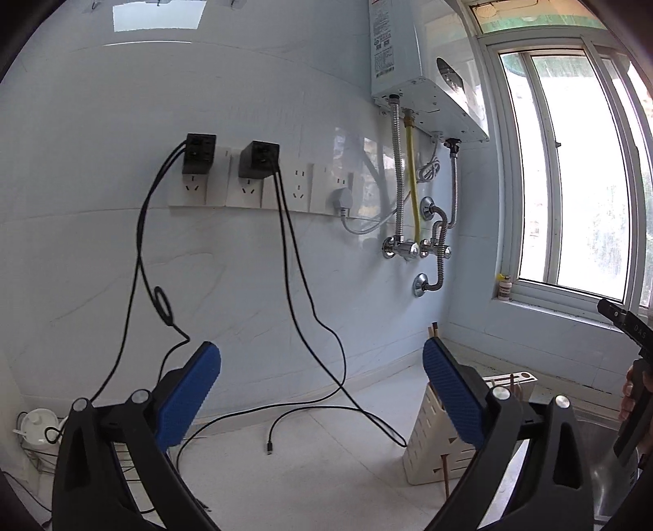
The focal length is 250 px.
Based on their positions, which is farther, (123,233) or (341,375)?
(341,375)

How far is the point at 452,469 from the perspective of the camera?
0.262 metres

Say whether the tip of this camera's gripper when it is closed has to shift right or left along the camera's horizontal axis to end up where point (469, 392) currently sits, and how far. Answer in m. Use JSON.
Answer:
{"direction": "right", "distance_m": 0.051}

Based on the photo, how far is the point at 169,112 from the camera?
259mm

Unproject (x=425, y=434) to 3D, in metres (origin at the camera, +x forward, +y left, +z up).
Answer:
(0.277, -0.143, -0.222)

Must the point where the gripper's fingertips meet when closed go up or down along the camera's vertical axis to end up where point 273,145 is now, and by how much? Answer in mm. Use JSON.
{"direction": "up", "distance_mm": 202}

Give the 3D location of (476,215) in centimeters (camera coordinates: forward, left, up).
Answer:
(68.5, -49.4, 19.1)

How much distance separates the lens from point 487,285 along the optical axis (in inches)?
26.37

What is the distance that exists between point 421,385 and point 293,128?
0.652 m

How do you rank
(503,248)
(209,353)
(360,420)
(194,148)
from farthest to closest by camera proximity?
(503,248), (360,420), (194,148), (209,353)

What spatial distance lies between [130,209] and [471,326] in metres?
0.921

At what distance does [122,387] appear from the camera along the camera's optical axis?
0.279 meters

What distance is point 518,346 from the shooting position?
57.0cm

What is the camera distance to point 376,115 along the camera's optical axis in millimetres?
467

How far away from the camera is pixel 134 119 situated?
0.230 meters

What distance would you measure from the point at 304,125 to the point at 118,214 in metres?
0.331

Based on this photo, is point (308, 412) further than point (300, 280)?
Yes

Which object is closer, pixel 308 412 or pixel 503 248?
pixel 308 412

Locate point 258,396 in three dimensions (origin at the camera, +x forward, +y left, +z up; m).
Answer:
(0.428, 0.122, -0.232)

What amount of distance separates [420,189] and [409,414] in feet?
1.778

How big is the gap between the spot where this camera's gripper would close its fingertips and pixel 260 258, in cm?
28.3

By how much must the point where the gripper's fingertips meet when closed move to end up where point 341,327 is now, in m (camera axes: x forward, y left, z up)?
(0.383, -0.039, -0.075)

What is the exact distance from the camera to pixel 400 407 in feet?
1.616

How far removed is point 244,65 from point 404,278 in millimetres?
580

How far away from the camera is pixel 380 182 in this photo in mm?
502

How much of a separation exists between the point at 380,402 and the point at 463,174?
74.1cm

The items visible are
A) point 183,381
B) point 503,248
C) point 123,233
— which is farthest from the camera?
point 503,248
